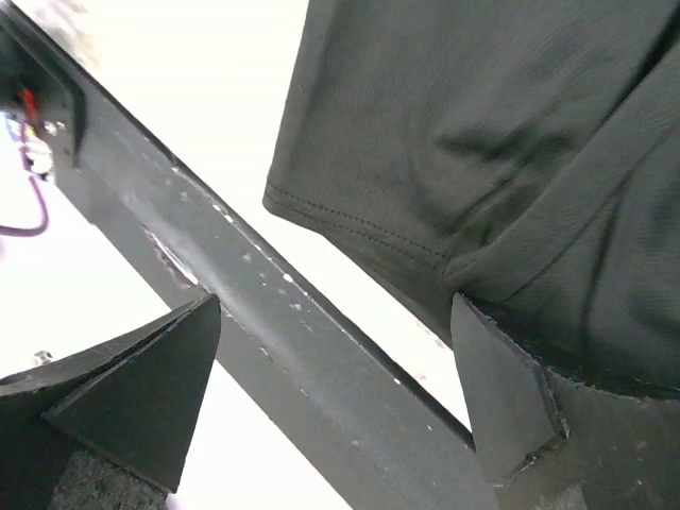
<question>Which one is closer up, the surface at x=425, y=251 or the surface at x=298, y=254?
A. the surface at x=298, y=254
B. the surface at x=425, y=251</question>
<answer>B. the surface at x=425, y=251</answer>
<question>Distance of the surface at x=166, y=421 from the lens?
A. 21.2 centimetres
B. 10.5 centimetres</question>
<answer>B. 10.5 centimetres</answer>
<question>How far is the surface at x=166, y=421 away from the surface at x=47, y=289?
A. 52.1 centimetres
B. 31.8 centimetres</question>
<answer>A. 52.1 centimetres</answer>
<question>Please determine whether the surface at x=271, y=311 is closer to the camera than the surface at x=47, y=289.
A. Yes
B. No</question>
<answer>A. Yes</answer>
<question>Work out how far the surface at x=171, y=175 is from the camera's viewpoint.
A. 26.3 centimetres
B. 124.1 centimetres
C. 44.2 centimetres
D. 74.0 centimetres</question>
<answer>A. 26.3 centimetres</answer>
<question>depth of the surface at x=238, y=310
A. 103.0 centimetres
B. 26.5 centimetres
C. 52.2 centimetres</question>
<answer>B. 26.5 centimetres</answer>
